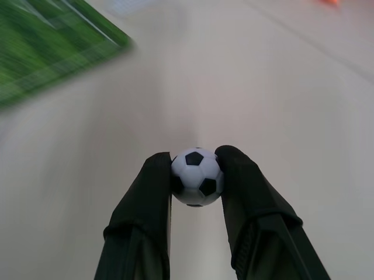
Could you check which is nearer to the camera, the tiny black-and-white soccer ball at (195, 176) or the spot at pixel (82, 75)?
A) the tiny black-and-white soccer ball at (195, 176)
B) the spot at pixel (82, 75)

A

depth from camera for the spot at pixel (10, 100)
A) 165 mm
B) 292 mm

A

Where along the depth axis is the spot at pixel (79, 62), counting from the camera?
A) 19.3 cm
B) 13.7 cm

A

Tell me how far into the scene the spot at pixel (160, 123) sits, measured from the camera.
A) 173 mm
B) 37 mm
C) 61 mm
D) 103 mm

A

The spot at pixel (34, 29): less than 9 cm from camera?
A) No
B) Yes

A

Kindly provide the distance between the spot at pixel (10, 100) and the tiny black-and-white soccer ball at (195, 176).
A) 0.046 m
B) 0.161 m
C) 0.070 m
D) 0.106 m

B

